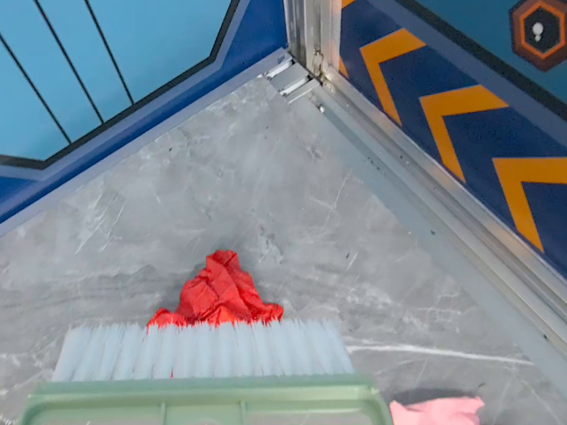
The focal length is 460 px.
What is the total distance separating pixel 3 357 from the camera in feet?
1.107

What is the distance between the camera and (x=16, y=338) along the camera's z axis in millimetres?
346

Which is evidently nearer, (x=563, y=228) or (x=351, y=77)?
(x=563, y=228)

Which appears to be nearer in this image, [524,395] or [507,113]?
[524,395]

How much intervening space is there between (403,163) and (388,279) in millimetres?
143

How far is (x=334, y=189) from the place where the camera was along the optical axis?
0.399m

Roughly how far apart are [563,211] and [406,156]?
14.1cm

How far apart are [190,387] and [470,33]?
13.35 inches

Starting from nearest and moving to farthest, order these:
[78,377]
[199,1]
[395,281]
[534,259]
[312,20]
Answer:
1. [78,377]
2. [395,281]
3. [534,259]
4. [199,1]
5. [312,20]

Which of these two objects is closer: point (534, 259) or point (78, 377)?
point (78, 377)

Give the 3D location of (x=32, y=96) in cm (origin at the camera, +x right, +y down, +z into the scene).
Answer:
(-22.4, -9.6, 38.8)

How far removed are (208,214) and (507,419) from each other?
25.6 cm

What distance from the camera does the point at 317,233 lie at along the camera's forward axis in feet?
1.241

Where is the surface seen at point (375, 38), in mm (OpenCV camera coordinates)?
(78, -145, 461)

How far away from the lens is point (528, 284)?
1.295 feet

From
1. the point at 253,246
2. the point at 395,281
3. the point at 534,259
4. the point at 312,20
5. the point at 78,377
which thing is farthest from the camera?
the point at 312,20

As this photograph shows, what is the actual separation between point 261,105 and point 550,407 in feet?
1.050

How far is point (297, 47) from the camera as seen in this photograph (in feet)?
1.711

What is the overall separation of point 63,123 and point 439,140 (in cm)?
34.8

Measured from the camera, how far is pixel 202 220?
394 mm

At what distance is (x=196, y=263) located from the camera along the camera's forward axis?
371mm

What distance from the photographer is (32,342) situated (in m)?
0.343

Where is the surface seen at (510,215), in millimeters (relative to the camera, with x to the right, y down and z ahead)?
(181, 6, 415)
